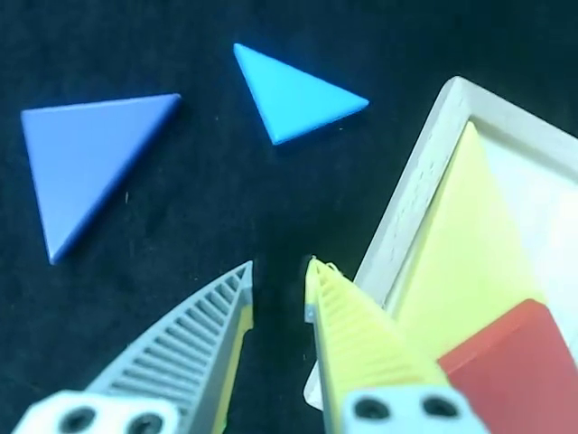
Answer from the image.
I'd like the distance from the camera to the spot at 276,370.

about 143 millimeters

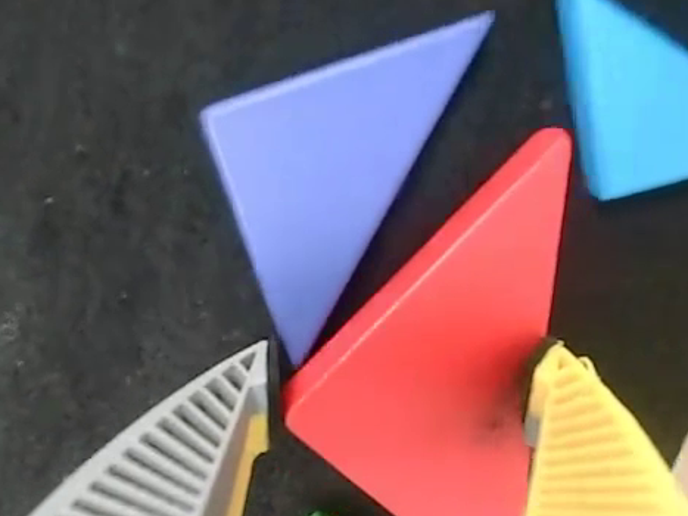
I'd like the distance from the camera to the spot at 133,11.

about 108 millimeters

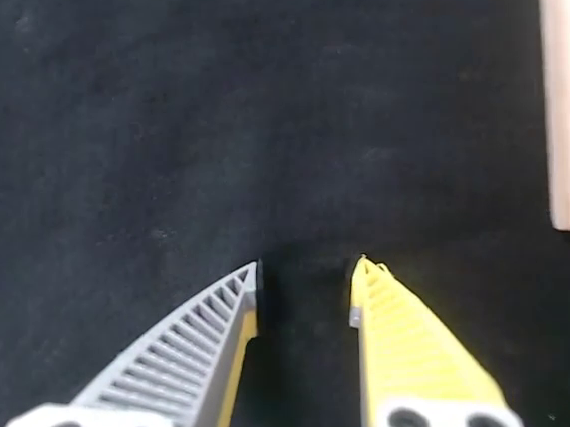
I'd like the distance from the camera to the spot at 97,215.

about 129 millimeters

